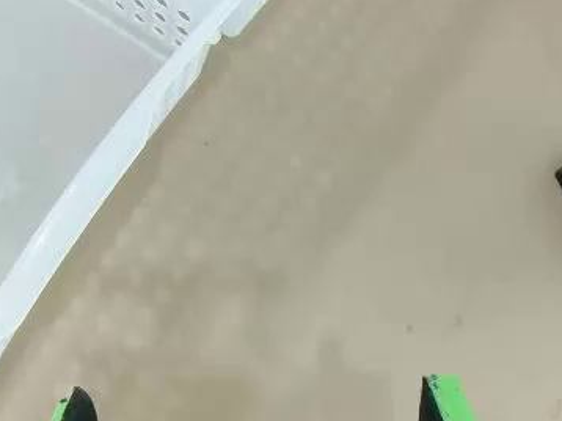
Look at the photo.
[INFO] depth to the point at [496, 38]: 302 mm.
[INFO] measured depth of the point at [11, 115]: 244 mm.
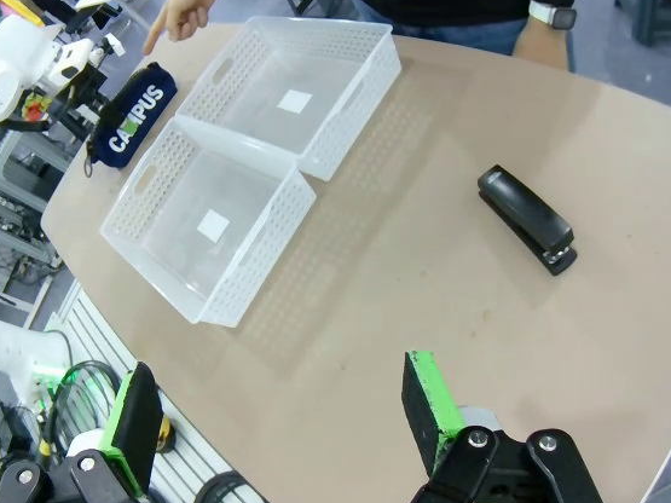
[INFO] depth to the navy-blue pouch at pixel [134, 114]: 762 mm.
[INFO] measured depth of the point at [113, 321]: 630 mm.
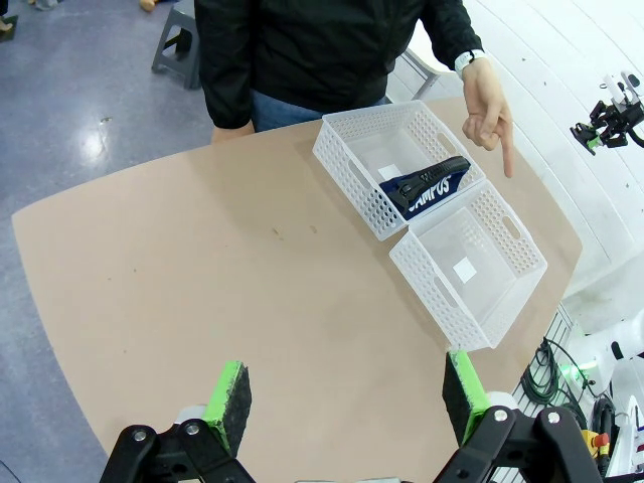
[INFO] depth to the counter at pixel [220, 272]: 427 mm.
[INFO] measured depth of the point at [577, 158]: 1573 mm.
